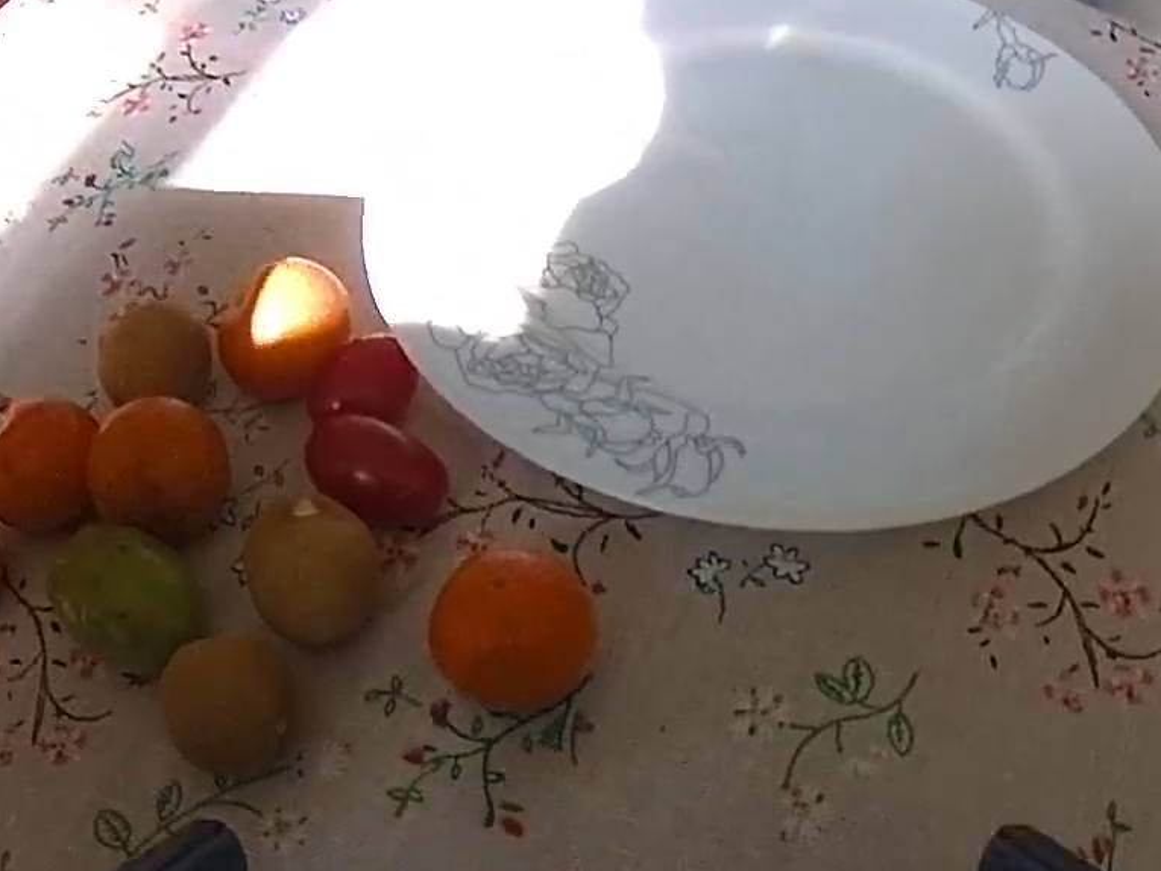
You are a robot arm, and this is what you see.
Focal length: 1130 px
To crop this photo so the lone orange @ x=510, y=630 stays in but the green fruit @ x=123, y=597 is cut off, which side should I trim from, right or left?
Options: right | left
left
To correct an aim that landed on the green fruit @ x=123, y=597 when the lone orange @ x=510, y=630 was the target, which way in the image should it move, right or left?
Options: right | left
right
